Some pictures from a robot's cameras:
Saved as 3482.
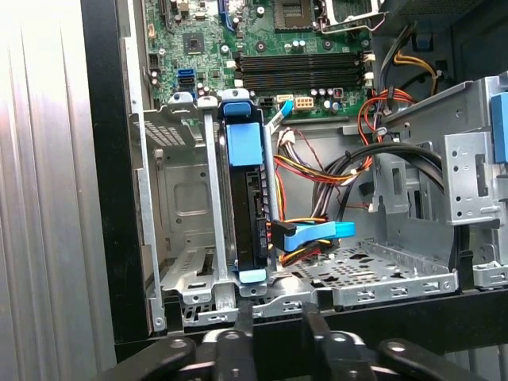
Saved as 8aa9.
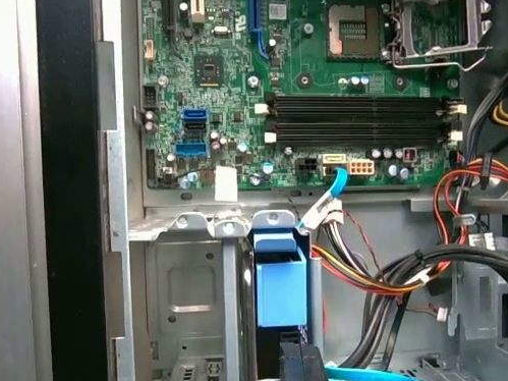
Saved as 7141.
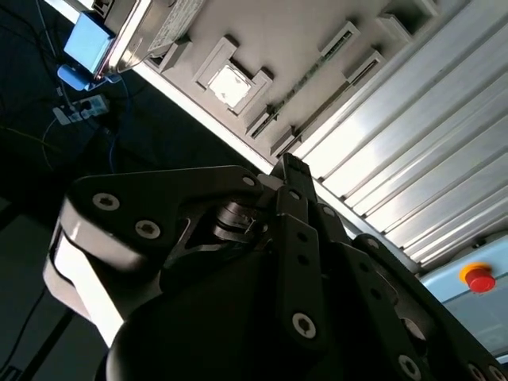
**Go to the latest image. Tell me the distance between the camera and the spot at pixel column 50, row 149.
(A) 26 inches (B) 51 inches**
B

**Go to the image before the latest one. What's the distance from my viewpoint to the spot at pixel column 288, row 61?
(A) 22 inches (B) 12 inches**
B

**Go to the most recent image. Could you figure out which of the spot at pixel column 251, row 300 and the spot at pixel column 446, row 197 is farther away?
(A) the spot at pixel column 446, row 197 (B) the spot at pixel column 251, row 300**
A

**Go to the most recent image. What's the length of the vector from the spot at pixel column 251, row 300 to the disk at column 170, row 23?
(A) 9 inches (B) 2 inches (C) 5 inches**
A

